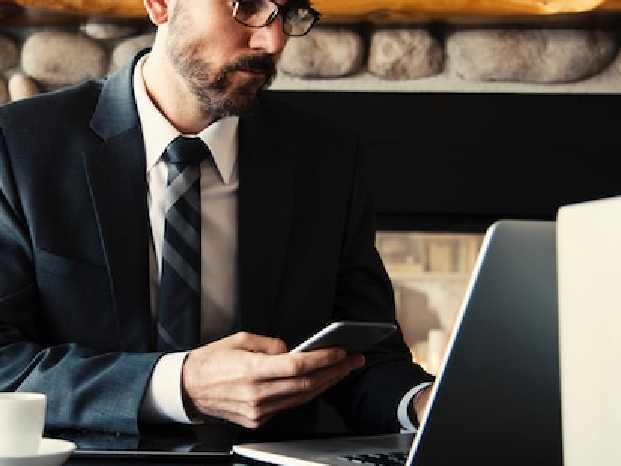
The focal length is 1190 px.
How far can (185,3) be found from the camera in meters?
1.80

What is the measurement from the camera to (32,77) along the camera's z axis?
2777mm

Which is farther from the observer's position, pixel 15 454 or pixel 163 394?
pixel 163 394

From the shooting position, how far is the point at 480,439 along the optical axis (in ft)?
3.35

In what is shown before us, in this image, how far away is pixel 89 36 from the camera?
2.78 metres

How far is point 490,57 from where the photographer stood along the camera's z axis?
272 centimetres

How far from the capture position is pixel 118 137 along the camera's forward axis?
1.69 metres

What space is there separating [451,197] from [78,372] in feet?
5.17

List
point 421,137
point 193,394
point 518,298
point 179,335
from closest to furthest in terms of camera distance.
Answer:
1. point 518,298
2. point 193,394
3. point 179,335
4. point 421,137

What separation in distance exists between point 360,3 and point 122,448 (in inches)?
65.2

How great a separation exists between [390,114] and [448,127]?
0.14 metres

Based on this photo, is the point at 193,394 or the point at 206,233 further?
the point at 206,233

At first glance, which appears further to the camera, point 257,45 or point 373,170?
point 373,170

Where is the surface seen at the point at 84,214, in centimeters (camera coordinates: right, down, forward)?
(-31, -3, 165)

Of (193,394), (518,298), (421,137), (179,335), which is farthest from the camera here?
(421,137)

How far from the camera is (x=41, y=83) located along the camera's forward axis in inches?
110

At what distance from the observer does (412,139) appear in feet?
9.02

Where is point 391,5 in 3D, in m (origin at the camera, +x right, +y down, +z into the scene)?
(0.18, -0.50, 2.63)

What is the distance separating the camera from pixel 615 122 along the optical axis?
107 inches

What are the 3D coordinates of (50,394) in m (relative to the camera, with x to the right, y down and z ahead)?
(-0.29, 0.18, 1.34)

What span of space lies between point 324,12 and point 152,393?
1497 millimetres

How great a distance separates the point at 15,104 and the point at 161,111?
0.72 feet

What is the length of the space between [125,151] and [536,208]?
1342mm
